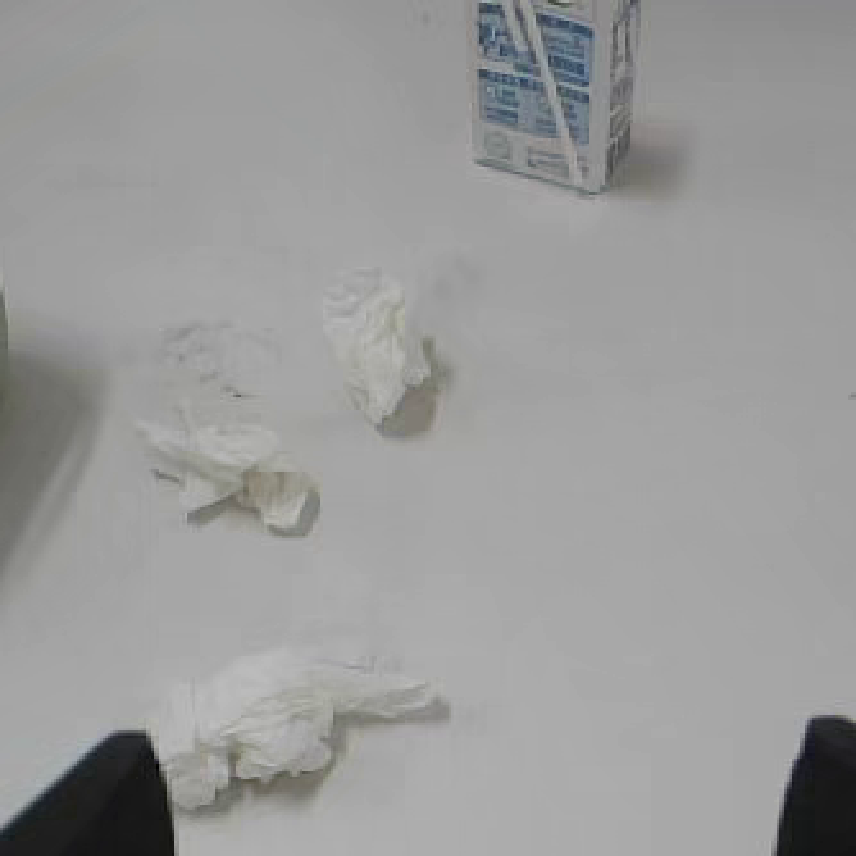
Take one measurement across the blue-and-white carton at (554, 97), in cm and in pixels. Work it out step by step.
Real size ≈ 6.6 cm
Opposite edges: (475, 97), (634, 97)
Size in the image = 634 - 475 = 159 px
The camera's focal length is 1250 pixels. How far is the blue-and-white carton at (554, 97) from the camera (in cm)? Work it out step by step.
Depth = focal length × real size / size in the image = 1250 × 6.6 / 159 = 51.9 cm
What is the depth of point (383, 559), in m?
0.41
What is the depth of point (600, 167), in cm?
52.4
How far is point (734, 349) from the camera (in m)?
0.47
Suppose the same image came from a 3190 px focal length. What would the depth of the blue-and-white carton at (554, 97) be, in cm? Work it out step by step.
Depth = focal length × real size / size in the image = 3190 × 6.6 / 159 = 132.4 cm
